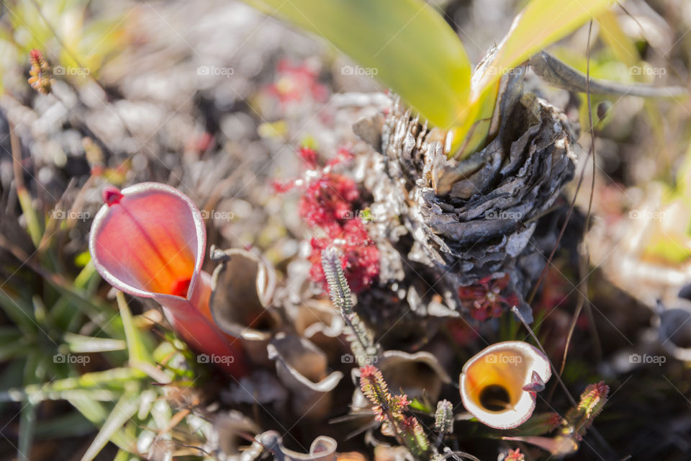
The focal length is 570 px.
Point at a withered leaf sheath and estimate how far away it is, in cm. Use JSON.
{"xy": [468, 197], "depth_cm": 18.1}
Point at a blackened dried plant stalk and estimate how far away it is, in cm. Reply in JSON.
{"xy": [346, 310], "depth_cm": 18.2}
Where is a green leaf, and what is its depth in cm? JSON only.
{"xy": [132, 333], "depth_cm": 23.1}
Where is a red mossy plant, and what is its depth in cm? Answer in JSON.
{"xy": [335, 219], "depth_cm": 21.8}
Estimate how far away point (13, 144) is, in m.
0.299
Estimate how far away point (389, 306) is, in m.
0.216
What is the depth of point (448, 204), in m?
0.178
